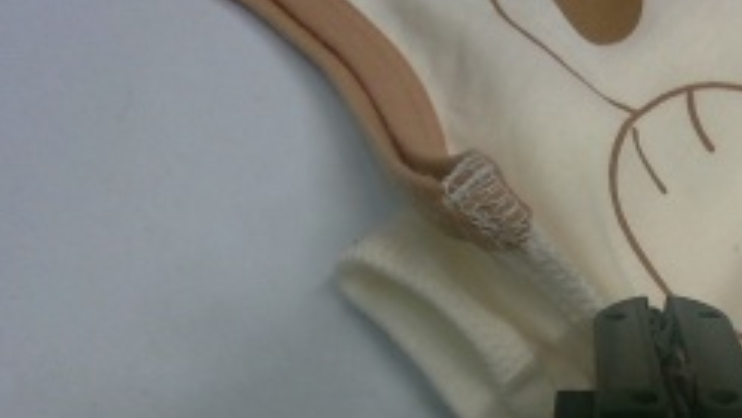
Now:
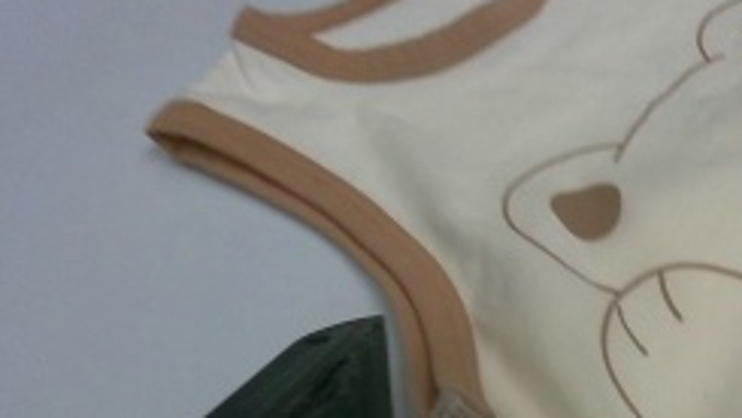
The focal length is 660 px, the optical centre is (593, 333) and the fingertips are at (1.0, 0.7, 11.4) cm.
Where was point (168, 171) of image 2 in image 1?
out of view
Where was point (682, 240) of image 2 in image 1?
[718, 54]
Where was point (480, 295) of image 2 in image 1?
[454, 96]
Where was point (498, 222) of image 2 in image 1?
[482, 5]
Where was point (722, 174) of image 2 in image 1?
out of view
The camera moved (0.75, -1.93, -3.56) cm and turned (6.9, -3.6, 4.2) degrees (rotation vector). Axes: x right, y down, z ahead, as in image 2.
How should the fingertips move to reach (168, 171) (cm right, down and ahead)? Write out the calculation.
Same point in image 1: out of view, so can't triangulate
Depth ≈ 19.1 cm
Right of the camera ≈ -12.5 cm
Down from the camera ≈ -4.8 cm
Offset = (right, down, depth) - fingertips = (-12.5, -4.8, 19.1) - (1.0, 0.7, 11.4) = (-13.5, -5.5, 7.7) cm
Between the fingers? no
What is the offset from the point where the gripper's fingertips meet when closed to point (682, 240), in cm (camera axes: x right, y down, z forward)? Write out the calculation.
Same point in image 1: (718, 54)
Lens distortion: small
With the camera's turn undone = (718, 54) rotated by (-6.9, 3.6, -4.2) degrees = (738, 131)
Shift in y = 131 - 240 = -109 px
Pixels from centre = 131 - 333 = -202 px
Depth = (focal length · move down - pixels from centre · move ahead) / shift = (660 · (-1.93) - (-202) · (-3.56)) / (-109) = (-1273.8 - 719.12) / (-109) = -1992.92 / (-109) = 18.3 cm
Right of the camera = (x - centre x) · depth / focal length = (682 - 593) · 18.3 / 660 = 2.5 cm
Down from the camera = (y - centre y) · depth / focal length = (240 - 333) · 18.3 / 660 = -2.6 cm
Offset = (right, down, depth) - fingertips = (2.5, -2.6, 18.3) - (1.0, 0.7, 11.4) = (1.5, -3.3, 6.9) cm
Between the fingers? no
